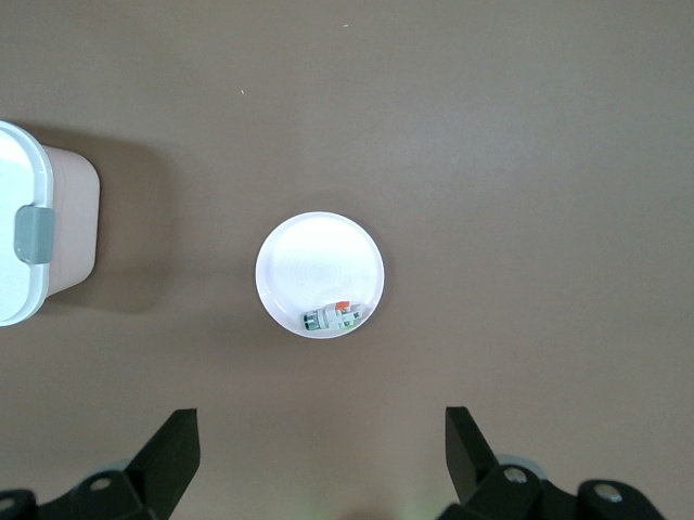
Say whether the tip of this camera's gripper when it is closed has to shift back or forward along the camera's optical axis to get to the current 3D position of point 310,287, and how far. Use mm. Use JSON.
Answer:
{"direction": "forward", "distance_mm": 452}

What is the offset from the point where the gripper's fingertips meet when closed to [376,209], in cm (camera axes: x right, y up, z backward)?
(5.0, 13.4, -43.4)

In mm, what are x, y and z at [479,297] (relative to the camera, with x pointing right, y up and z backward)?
(189, -52, -608)

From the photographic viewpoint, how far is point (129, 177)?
1.993ft

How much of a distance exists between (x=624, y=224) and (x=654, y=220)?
0.041 meters

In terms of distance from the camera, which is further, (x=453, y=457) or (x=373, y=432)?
(x=373, y=432)

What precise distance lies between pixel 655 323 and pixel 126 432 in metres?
0.826

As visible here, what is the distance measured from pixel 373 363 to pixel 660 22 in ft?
1.971

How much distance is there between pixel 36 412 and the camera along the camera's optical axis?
0.670 metres

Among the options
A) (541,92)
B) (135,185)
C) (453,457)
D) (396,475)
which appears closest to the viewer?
(453,457)

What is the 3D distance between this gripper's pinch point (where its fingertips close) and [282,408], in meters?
0.522

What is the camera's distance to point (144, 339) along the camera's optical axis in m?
0.644

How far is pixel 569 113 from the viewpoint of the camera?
565mm

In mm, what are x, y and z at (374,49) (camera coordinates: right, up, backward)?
(34, 289, -566)

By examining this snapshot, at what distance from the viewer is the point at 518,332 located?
0.613 meters

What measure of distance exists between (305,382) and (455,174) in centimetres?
37.9

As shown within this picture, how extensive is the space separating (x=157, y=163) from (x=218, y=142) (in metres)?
0.095

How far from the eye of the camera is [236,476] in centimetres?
67.1

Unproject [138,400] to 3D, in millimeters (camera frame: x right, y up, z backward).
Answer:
(-334, -219, -659)

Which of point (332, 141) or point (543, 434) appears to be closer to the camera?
point (332, 141)

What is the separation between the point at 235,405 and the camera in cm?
65.2

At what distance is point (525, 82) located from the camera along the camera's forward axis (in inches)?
22.14

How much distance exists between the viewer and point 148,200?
61.2 cm

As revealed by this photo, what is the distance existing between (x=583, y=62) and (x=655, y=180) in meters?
0.190

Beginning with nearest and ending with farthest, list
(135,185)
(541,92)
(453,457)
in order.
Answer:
(453,457) → (541,92) → (135,185)

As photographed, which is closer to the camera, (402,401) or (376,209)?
(376,209)

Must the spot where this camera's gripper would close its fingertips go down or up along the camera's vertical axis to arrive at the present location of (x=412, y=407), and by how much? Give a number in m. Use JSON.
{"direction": "down", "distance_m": 0.163}
